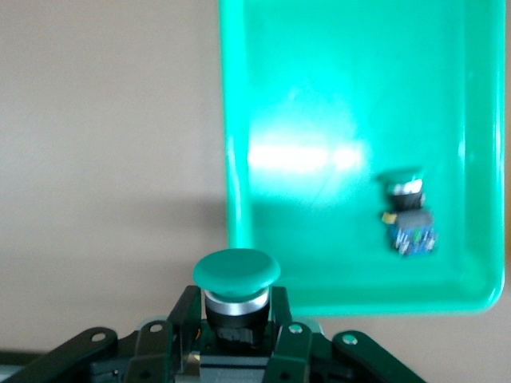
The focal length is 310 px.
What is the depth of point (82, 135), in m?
0.311
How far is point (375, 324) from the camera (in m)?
0.310
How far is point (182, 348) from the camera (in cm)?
12.3
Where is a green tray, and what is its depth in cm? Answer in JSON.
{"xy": [346, 92], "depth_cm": 30.1}
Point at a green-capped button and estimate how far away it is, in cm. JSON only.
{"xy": [233, 273], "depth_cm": 13.3}
